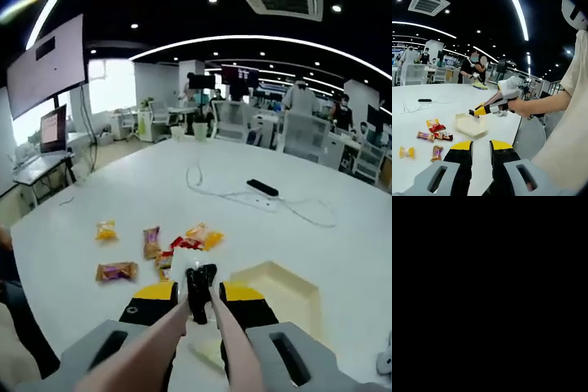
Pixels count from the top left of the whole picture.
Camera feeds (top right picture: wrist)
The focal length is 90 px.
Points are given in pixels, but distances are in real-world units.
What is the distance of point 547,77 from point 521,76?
203.1 centimetres

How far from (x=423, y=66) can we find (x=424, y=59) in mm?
2328

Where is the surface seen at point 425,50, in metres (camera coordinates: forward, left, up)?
(2.551, 2.722, 2.132)

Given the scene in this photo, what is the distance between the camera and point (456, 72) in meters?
4.30

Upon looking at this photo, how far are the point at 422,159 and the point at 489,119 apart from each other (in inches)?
20.32

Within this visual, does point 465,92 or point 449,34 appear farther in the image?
point 449,34

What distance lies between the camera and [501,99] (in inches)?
12.95

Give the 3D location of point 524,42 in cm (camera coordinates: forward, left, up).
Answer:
(294.3, -152.3, 233.7)

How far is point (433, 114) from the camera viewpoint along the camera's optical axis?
447 millimetres

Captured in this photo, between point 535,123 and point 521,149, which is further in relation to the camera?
point 535,123

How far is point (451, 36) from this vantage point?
10.002 feet

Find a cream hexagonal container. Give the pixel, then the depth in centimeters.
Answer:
(469, 124), 48.6 centimeters

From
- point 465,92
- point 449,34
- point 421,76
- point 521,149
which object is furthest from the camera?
point 449,34

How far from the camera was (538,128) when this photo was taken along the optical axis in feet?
1.48

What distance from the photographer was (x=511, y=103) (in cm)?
30.0

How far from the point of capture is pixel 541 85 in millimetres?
5126

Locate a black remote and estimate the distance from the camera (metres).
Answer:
[424, 100], 0.531 metres

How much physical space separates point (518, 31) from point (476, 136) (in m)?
3.45

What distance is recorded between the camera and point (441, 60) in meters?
3.37
